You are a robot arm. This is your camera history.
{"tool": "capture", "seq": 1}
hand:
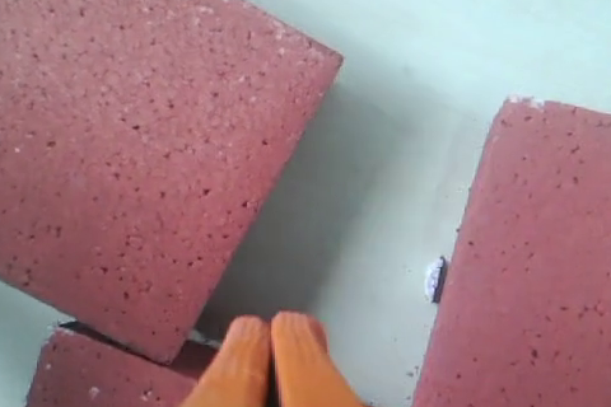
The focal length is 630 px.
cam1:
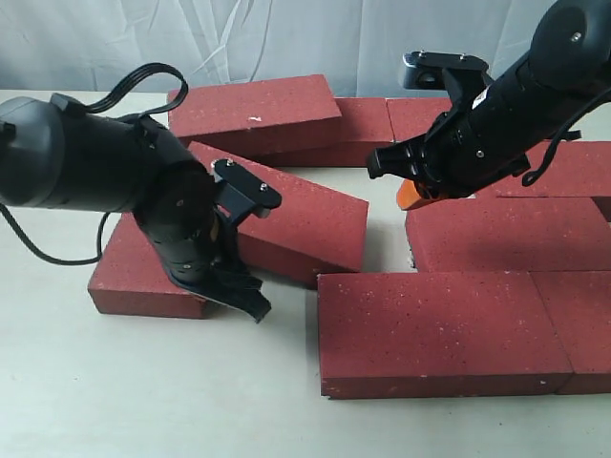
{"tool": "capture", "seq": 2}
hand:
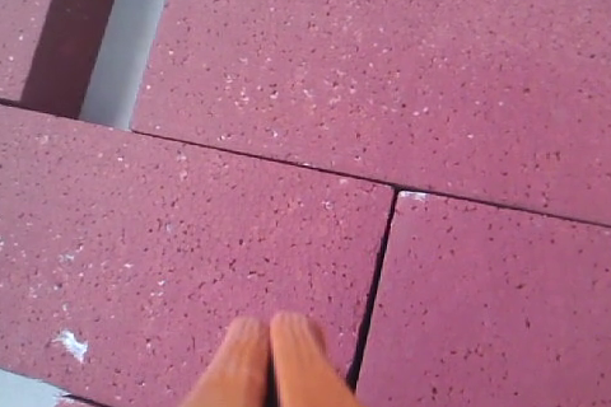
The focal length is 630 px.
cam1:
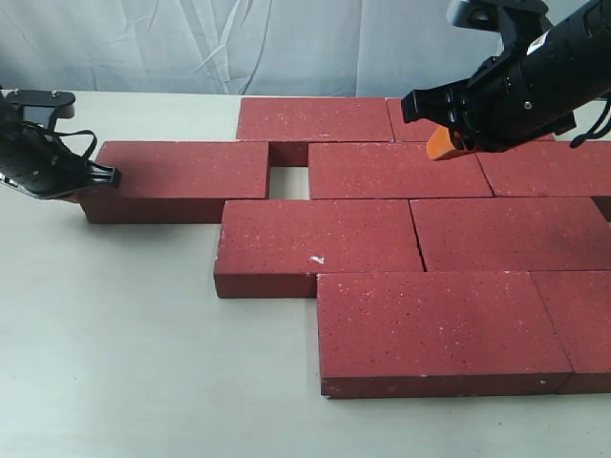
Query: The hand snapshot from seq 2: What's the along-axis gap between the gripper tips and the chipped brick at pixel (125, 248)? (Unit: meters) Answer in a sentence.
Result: I'd say 0.158 m.
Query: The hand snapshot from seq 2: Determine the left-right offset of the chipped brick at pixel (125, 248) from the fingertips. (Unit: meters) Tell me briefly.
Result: Estimate: 0.066 m left.
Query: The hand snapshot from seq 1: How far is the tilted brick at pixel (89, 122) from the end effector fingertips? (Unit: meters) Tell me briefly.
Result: 0.108 m in a straight line.
